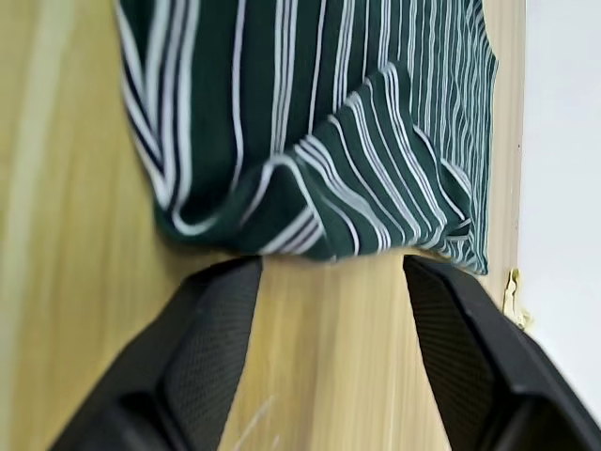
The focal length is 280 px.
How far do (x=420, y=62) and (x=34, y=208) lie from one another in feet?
0.804

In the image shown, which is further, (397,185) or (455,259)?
(455,259)

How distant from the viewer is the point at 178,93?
0.090 meters

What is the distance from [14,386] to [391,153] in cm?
19.0

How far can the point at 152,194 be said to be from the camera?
0.087 meters

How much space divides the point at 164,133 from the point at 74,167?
1.02 inches

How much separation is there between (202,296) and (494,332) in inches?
2.54

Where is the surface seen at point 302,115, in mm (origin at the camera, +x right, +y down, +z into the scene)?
(0, -55, 125)

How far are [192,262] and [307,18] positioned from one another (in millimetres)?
112

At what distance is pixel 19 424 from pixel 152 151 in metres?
0.079

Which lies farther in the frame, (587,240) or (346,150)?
(587,240)

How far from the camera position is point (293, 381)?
0.446ft

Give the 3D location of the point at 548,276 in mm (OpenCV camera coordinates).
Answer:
(512, 75, 591)

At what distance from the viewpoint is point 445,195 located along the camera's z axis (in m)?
0.240

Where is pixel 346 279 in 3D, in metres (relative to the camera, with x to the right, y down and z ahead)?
(0.026, 0.023, 0.169)

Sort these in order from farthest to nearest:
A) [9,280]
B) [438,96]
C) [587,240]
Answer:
1. [587,240]
2. [438,96]
3. [9,280]

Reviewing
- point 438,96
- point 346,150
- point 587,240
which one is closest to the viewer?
point 346,150

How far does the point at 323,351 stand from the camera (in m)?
0.155

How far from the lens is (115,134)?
8.2cm

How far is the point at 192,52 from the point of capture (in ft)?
0.300

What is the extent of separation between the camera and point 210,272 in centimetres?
7.7

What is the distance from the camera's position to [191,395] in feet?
0.201

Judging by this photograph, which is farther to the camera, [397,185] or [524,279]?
[524,279]
